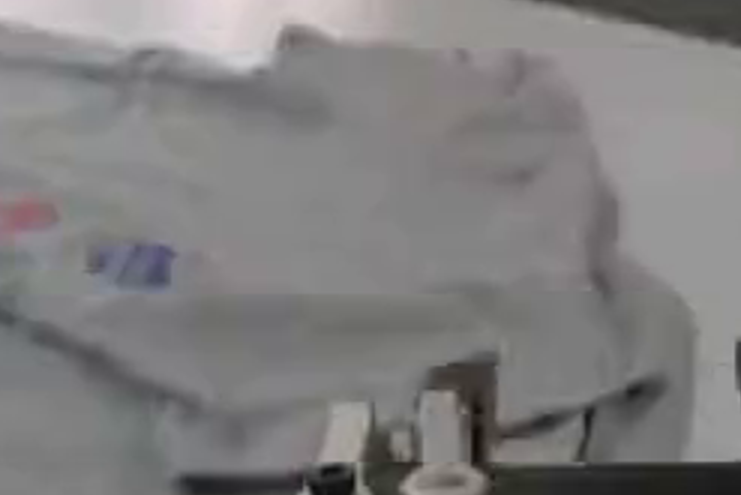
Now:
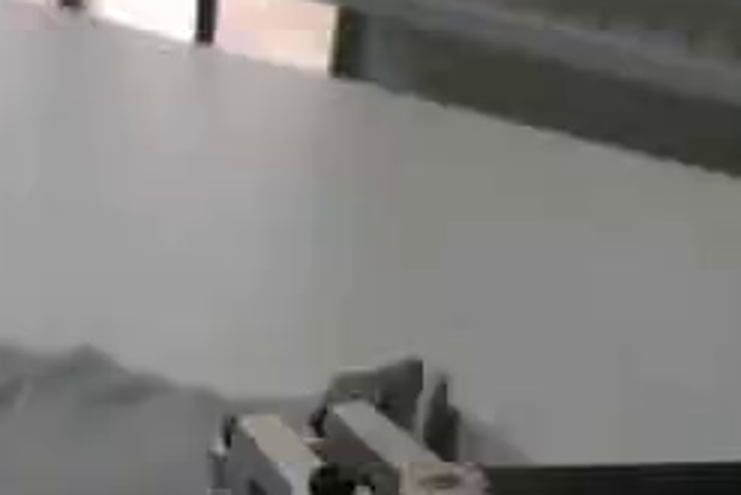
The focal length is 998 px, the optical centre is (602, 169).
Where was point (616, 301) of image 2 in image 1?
[685, 154]
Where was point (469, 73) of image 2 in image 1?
out of view
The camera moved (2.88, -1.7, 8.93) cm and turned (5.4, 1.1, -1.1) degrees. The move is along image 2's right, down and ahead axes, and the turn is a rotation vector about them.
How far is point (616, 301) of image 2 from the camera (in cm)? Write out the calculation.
Match in image 1: (685, 154)
Lens distortion: small
Without the rotation = (685, 154) rotated by (-5.4, -1.1, 1.1) degrees = (665, 250)
Parallax in y = 250 - 301 = -51 px
Pixels from centre = 250 - 169 = 81 px
Depth = (focal length · move down - pixels from centre · move ahead) / parallax = (998 · (-1.7) - 81 · 8.93) / (-51) = (-1696.6 - 723.33) / (-51) = -2419.93 / (-51) = 47.4 cm
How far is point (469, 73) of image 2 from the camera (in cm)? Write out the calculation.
Match in image 1: out of view, so can't triangulate
Depth ≈ 158.5 cm
